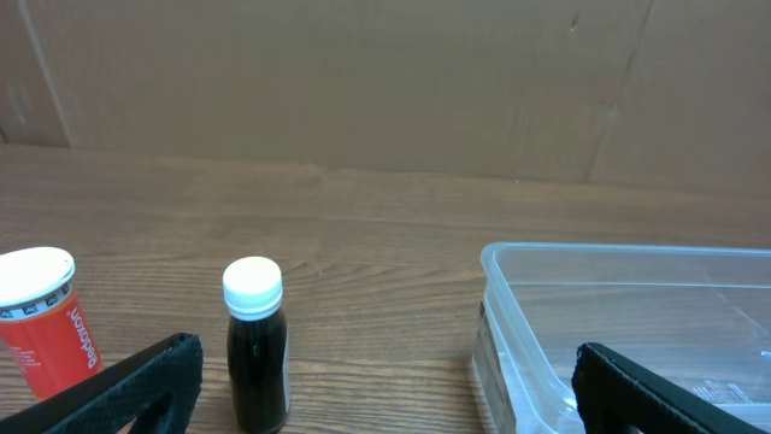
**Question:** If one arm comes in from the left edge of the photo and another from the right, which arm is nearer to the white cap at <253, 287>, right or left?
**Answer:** left

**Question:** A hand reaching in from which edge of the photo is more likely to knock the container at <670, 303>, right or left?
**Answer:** right

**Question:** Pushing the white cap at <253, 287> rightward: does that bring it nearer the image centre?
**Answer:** yes

